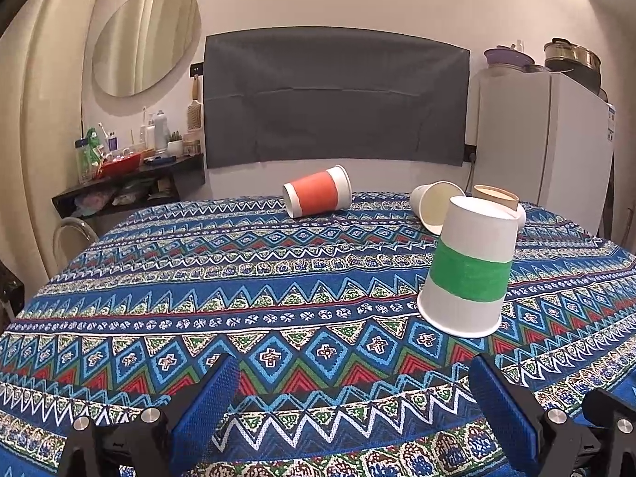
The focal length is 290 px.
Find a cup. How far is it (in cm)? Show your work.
Pixel: (326, 190)
Edges: (312, 174), (322, 212)
Size in pixels = sqrt((322 - 312)^2 + (212 - 174)^2) = 39 px
Physical size ≈ 5.9 cm
Distance = focal length * physical size / size in pixels = 290 * 5.9 / 39 = 43.9 cm
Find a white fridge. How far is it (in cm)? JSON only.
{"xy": [544, 134], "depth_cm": 76.5}
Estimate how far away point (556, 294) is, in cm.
25.7
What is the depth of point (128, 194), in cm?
77.7
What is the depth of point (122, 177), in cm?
73.9
